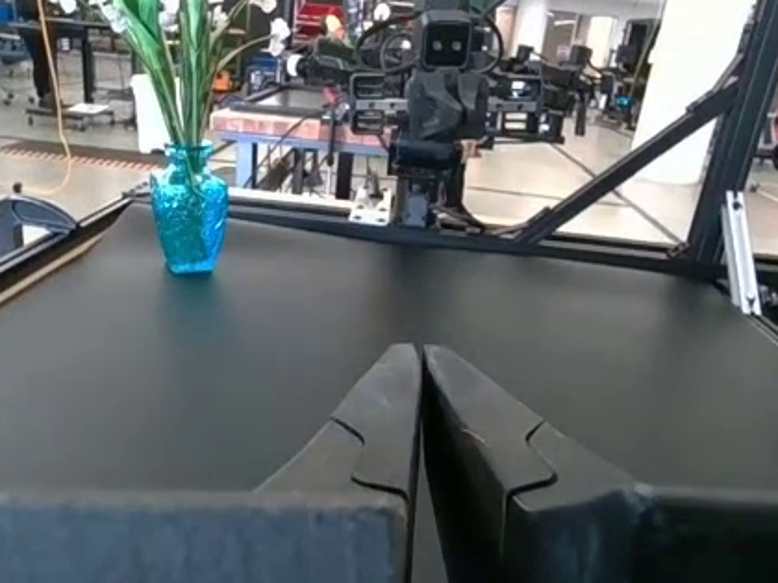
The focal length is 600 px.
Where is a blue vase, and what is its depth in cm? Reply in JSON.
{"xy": [189, 193], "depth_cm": 57.6}
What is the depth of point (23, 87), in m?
5.267
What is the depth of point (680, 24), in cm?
409.8
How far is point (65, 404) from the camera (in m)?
0.391
